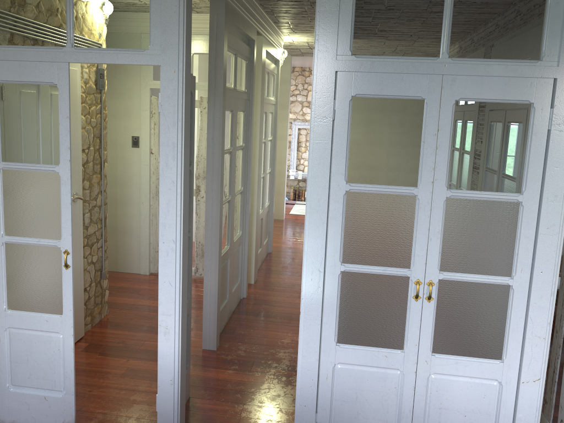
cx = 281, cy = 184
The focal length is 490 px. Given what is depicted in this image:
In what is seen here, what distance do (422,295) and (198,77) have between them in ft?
17.4

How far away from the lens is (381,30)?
240 centimetres

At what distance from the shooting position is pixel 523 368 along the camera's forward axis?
251 centimetres

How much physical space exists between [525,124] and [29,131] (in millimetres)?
2621

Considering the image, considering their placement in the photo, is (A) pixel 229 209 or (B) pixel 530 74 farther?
(A) pixel 229 209

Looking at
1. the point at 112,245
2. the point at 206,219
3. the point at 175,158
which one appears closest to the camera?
the point at 175,158

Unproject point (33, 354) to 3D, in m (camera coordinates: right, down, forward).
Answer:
(-1.49, 1.02, 2.91)

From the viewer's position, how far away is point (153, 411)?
3186 millimetres

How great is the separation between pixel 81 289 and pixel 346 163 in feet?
8.98

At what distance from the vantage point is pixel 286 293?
5390 mm

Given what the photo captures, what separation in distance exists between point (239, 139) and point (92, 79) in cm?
177

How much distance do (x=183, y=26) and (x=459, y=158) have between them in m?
1.56

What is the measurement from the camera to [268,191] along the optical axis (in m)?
6.71

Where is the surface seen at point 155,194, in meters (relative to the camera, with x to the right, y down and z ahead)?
(-1.47, 0.12, 5.69)

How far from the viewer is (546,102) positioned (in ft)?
7.65

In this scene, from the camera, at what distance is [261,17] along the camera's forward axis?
4.93 m

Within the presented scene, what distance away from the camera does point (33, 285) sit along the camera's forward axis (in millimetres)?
2852

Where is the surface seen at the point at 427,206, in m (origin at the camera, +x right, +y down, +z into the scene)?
(0.74, 0.11, 2.47)

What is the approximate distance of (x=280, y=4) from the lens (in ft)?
15.3

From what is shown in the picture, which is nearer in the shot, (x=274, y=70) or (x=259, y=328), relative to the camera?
(x=259, y=328)

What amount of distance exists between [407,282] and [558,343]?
1183mm

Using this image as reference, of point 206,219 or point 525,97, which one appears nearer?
point 525,97

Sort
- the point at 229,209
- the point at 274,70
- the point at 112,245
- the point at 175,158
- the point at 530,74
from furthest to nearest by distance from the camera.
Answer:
the point at 274,70
the point at 112,245
the point at 229,209
the point at 175,158
the point at 530,74
